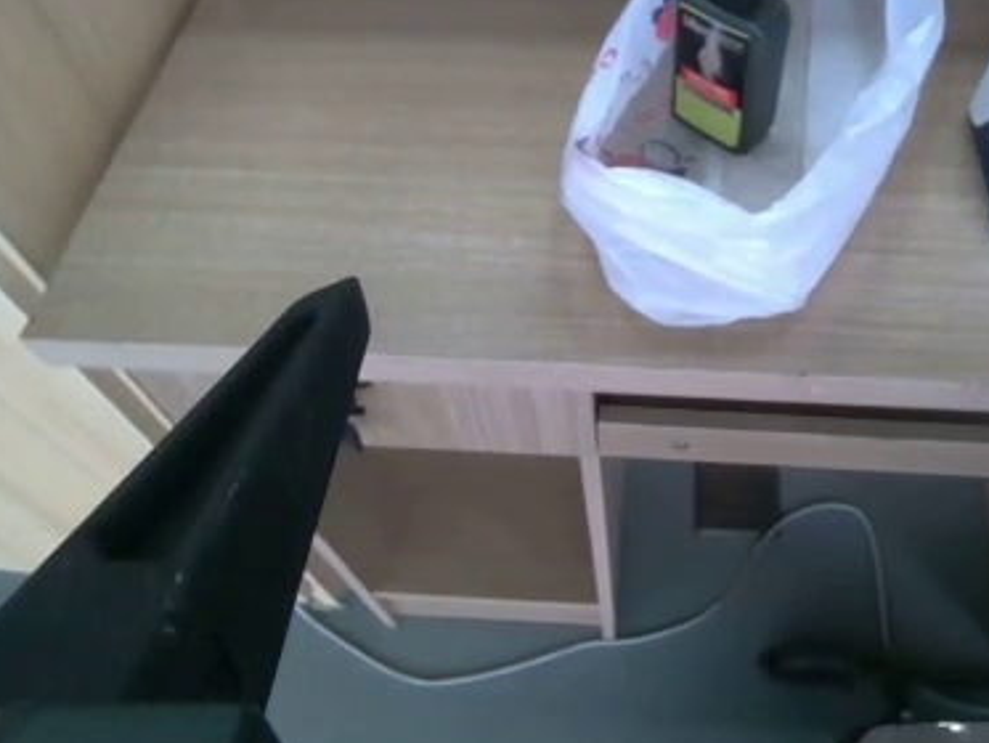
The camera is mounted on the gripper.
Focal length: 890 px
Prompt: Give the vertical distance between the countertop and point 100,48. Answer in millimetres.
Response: Point 100,48 is 34 mm above the countertop.

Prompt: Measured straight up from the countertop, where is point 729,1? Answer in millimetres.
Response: Measured up from the countertop, point 729,1 is at 103 mm.

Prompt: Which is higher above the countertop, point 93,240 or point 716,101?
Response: Of point 93,240 and point 716,101, point 716,101 is higher.

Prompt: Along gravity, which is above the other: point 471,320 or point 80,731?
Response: Of point 471,320 and point 80,731, point 80,731 is higher.

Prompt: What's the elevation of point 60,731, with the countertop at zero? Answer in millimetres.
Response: Relative to the countertop, the height of point 60,731 is 339 mm.

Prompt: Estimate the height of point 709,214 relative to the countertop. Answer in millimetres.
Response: Relative to the countertop, the height of point 709,214 is 89 mm.

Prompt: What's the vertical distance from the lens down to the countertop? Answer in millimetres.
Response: The lens's height over the countertop is 410 mm.

